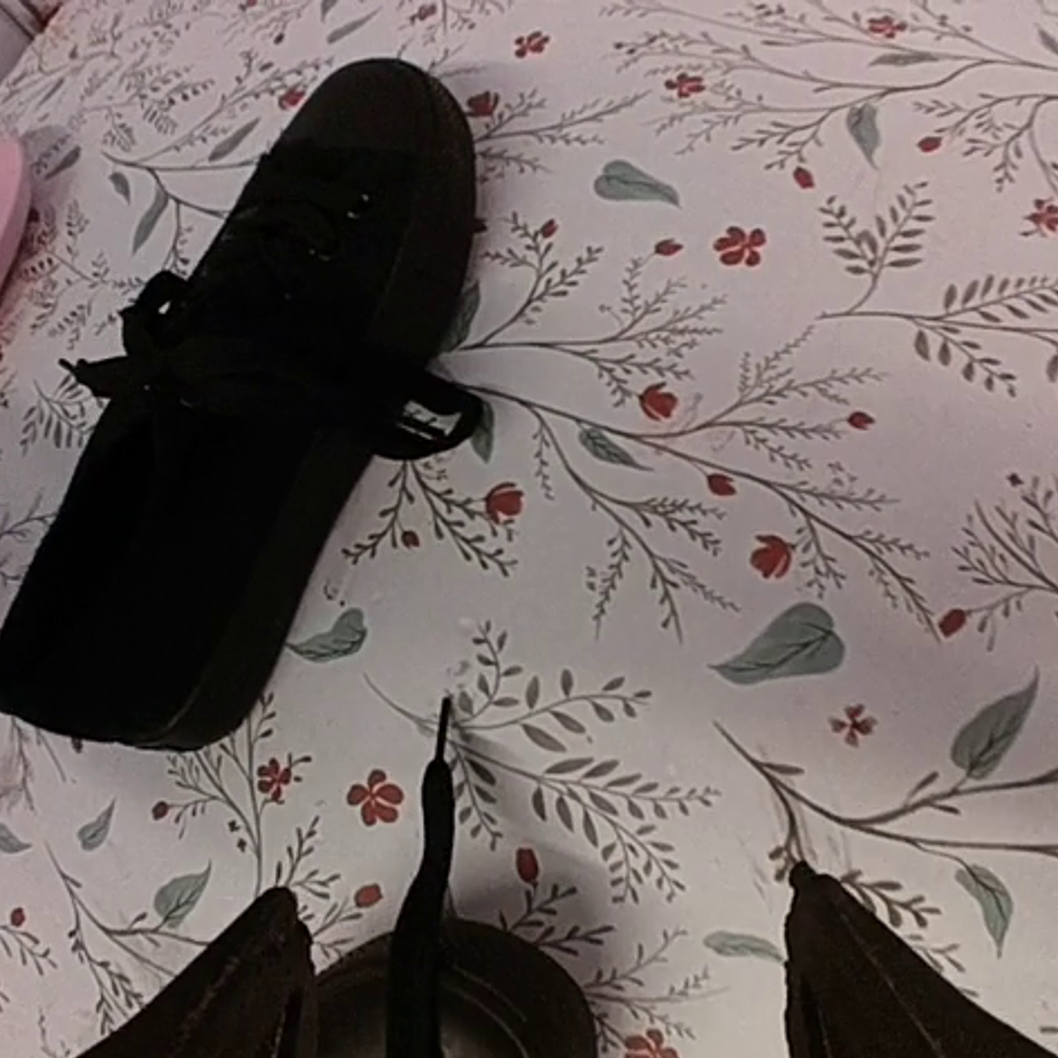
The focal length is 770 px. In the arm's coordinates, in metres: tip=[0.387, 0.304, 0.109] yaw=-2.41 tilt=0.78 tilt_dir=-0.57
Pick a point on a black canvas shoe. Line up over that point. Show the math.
Black canvas shoe: at (270, 370)
Spot straight below the gripper: (646, 847)
Offset right in the picture ≈ -0.081 m
Offset up in the picture ≈ 0.118 m
Picture right, in the arm's axes = (cos(yaw), sin(yaw)) = (cos(-2.41), sin(-2.41)) = (-0.744, -0.668)
Picture up, in the arm's axes = (-sin(yaw), cos(yaw)) = (0.668, -0.744)
Move = offset right × picture right + offset up × picture up = -0.081 × (-0.744, -0.668) + 0.118 × (0.668, -0.744) = (0.139, -0.034) m
Goal = tip + move = (0.387, 0.304) + (0.139, -0.034) = (0.526, 0.270) m
Distance to move = √(0.139² + (-0.034)²) = 0.143 m
Lined up already (within 0.02 m)? 0.143 ≥ 0.02, so no
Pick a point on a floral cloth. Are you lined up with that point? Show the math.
Floral cloth: at (832, 550)
Spot straight below the gripper: (646, 847)
Offset right in the picture ≈ 0.053 m
Offset up in the picture ≈ 0.074 m
Picture right, in the arm's axes = (cos(yaw), sin(yaw)) = (cos(-2.41), sin(-2.41)) = (-0.744, -0.668)
Picture up, in the arm's axes = (-sin(yaw), cos(yaw)) = (0.668, -0.744)
Move = offset right × picture right + offset up × picture up = 0.053 × (-0.744, -0.668) + 0.074 × (0.668, -0.744) = (0.010, -0.090) m
Goal = tip + move = (0.387, 0.304) + (0.010, -0.090) = (0.397, 0.214) m
Distance to move = √(0.010² + (-0.090)²) = 0.091 m
Lined up (within 0.02 m)? 0.091 ≥ 0.02, so no
